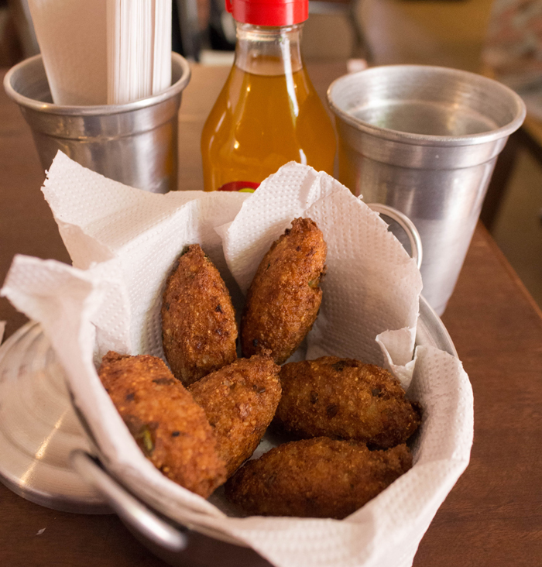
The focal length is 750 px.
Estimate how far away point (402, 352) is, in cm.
28.4
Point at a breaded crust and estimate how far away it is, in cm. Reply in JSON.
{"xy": [315, 479], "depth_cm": 25.9}
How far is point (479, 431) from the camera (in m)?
0.31
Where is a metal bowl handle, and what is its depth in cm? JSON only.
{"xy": [128, 505], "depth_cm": 21.0}
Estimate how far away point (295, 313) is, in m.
0.29
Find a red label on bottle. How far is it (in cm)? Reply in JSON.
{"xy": [239, 187], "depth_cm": 33.9}
